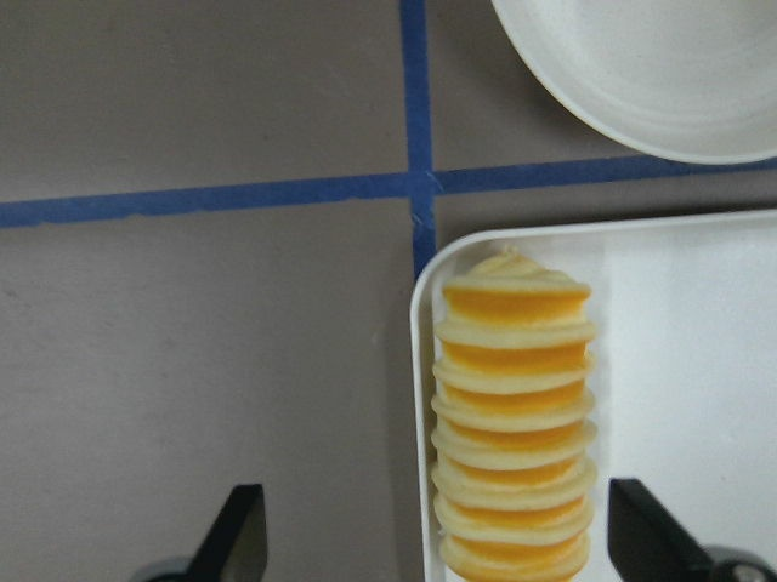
fingertip move to the plate located at (x=673, y=78) (mm):
100 right, then 135 up, then 80 forward
